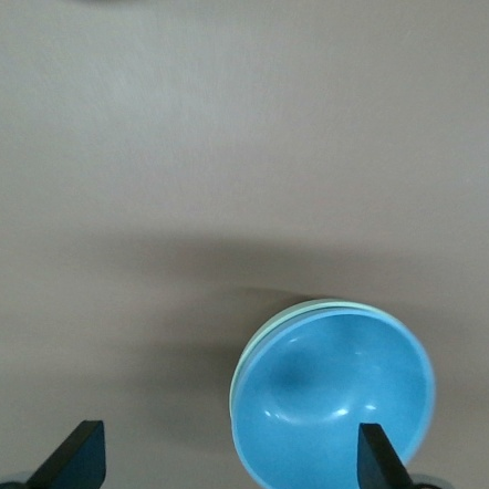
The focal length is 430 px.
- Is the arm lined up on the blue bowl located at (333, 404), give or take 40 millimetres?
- No
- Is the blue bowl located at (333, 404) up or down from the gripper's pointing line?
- Down
